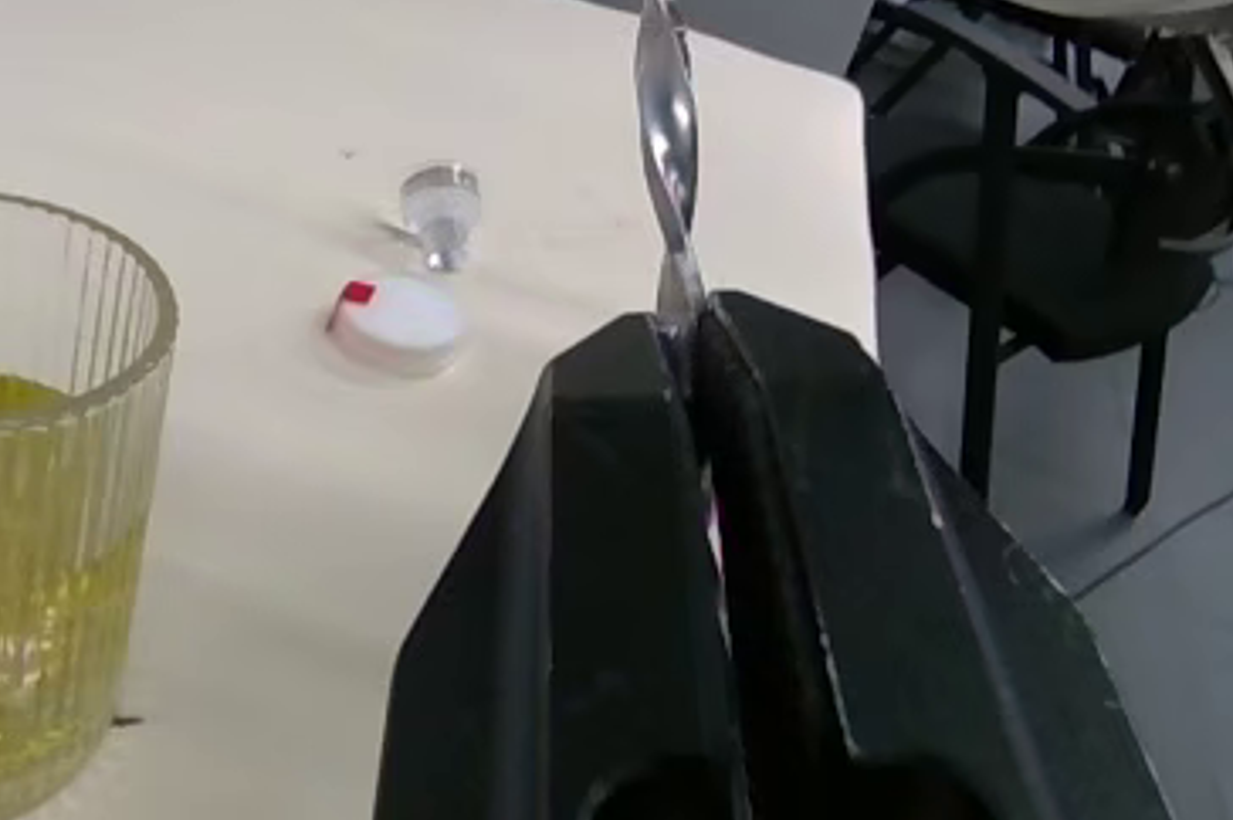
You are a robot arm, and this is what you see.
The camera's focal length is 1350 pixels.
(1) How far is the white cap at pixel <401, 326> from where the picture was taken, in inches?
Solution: 15.5in
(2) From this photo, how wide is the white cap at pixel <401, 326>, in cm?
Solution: 4.0cm
